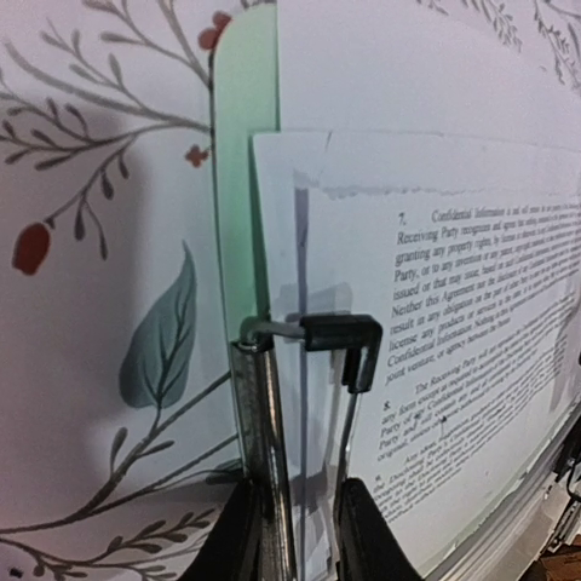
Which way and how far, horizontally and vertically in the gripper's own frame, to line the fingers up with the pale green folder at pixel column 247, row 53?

0.010m left, then 0.097m up.

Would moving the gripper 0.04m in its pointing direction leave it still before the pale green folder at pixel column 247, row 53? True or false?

False.

